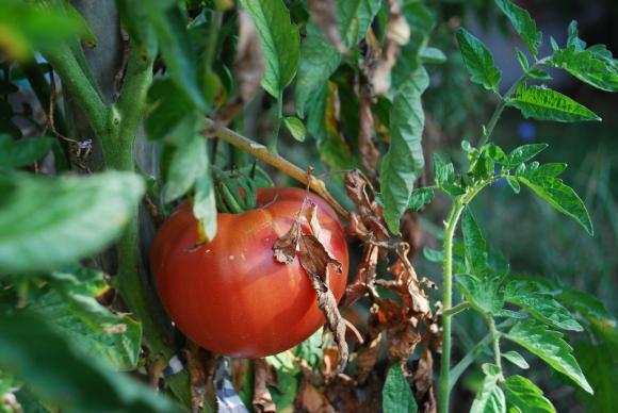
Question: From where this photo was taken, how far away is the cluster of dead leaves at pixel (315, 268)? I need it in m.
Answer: Roughly 0.556 metres

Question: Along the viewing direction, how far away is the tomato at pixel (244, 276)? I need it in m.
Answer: Roughly 0.544 metres

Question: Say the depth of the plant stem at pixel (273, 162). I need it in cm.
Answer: Roughly 56.5 centimetres

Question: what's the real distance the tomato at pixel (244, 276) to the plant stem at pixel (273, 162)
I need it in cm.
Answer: Roughly 6.0 centimetres

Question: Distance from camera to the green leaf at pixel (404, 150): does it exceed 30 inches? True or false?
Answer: False

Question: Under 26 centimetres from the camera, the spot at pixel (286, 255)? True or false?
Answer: False

